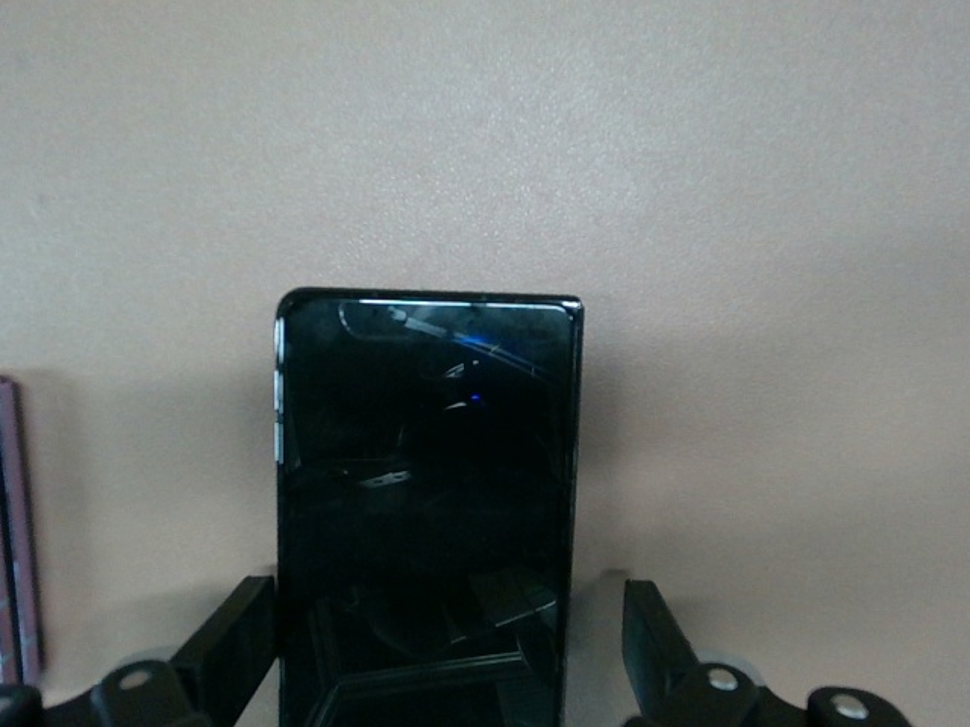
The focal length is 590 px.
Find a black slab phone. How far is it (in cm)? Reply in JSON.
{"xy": [429, 405], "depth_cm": 13.2}
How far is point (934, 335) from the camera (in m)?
0.145
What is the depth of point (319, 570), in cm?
13.6
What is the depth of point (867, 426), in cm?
14.8
